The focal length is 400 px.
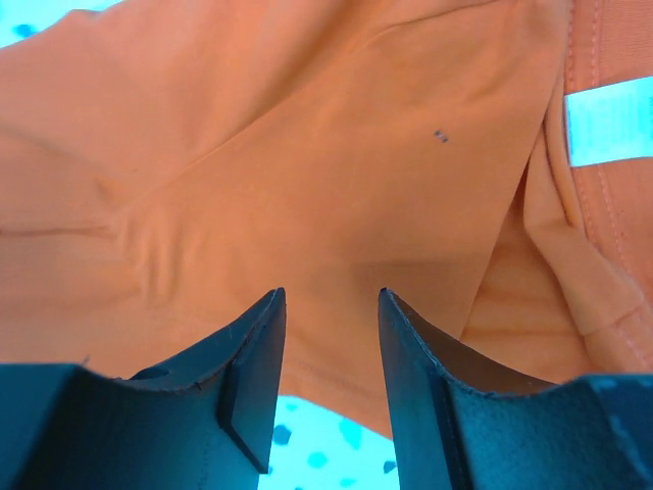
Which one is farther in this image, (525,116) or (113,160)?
(113,160)

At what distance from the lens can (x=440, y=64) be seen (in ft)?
0.481

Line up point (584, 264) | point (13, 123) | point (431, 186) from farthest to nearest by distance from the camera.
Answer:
point (13, 123)
point (431, 186)
point (584, 264)

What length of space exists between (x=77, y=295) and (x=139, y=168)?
114mm

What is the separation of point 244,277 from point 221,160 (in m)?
0.060

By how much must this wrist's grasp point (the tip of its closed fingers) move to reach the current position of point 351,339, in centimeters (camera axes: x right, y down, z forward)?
(1.0, 2.5, 4.5)

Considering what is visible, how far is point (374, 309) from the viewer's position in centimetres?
18.4

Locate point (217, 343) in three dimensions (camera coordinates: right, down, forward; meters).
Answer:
(-0.027, 0.022, 0.094)

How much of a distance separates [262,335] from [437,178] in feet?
0.313

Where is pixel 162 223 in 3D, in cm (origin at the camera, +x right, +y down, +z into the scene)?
(-8.6, -1.4, 20.1)

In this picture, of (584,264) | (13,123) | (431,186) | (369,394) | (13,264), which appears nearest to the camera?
(584,264)

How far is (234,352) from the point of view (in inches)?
3.47

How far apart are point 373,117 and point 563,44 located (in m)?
0.069

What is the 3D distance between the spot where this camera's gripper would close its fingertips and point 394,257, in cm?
3.9

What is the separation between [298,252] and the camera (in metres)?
0.192

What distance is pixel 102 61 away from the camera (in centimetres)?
19.2

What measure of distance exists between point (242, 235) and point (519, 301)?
127mm

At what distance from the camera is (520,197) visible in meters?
0.152

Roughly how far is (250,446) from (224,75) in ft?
0.473

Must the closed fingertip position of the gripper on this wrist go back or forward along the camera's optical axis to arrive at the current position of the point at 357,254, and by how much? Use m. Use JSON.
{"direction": "forward", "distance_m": 0.031}

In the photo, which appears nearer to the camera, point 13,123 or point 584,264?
point 584,264

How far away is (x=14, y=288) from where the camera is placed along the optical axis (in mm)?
272

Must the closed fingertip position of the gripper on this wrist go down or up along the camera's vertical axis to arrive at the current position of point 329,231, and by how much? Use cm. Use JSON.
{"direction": "up", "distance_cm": 2.7}

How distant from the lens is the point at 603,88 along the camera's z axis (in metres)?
0.135

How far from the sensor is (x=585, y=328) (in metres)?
0.135

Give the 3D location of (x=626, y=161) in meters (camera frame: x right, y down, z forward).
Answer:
(0.105, -0.032, 0.142)

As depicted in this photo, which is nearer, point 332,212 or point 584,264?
point 584,264
